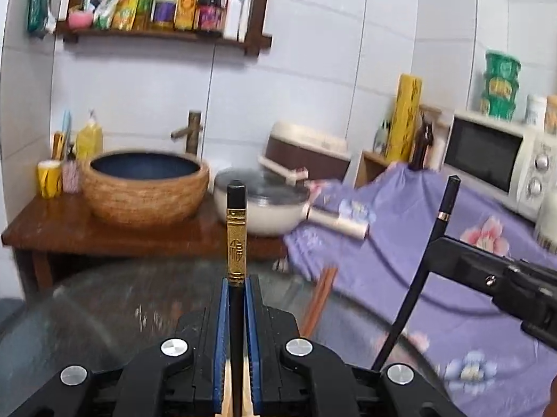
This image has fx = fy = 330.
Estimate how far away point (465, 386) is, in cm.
53.4
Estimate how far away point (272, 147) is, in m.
1.12
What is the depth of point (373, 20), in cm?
115.4
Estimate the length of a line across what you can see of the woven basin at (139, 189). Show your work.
True size ≈ 34.7 cm
Edge pixels: (82, 189), (206, 189)
Apparent size = 206 - 82 = 124 px
